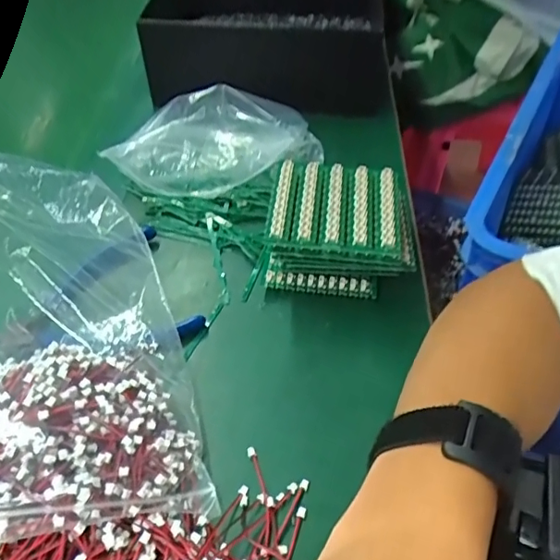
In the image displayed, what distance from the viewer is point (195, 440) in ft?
0.96

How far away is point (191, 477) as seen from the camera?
280 mm

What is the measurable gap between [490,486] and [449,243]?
726 mm

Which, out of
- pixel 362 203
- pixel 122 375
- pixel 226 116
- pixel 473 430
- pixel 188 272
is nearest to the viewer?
pixel 473 430

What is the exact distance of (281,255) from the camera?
13.66 inches

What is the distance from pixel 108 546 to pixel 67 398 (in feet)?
0.25

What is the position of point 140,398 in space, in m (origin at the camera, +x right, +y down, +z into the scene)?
(-0.078, 0.067, 0.290)

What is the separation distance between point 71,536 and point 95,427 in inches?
2.04

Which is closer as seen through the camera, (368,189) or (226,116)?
(368,189)

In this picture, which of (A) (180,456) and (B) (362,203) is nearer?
(A) (180,456)

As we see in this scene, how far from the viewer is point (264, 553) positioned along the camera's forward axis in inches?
10.20

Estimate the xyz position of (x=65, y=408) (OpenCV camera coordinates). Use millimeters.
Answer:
(-110, 66, 265)

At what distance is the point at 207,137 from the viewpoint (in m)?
0.46

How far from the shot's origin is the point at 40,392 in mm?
269

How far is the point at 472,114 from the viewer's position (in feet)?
4.34

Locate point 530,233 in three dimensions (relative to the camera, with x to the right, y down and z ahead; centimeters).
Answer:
(32.8, -6.1, 67.4)

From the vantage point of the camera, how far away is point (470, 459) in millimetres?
209

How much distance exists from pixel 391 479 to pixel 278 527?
0.09 meters

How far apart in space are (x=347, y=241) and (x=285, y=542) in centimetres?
18.2

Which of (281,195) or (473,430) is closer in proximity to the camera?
(473,430)

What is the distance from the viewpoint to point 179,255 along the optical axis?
0.41 meters

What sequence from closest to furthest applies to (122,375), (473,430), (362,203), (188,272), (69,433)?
(473,430) → (69,433) → (122,375) → (362,203) → (188,272)

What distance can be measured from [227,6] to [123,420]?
1100 mm
